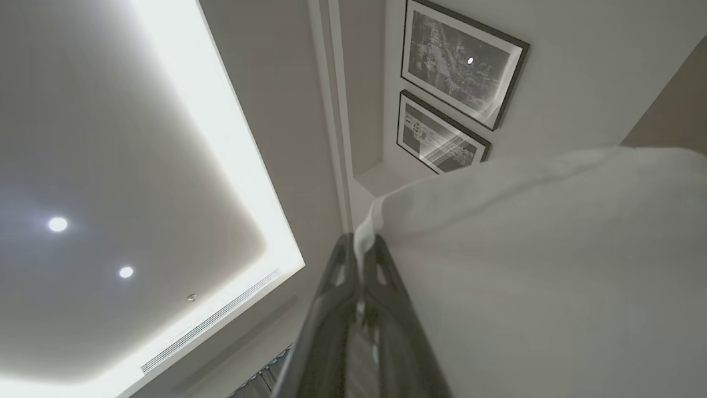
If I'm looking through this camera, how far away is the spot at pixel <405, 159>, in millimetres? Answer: 2300 mm
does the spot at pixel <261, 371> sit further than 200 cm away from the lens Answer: Yep
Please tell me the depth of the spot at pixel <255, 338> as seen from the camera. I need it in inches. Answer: 140 in
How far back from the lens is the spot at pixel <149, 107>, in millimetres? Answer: 1669 mm
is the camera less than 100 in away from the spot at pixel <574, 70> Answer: Yep
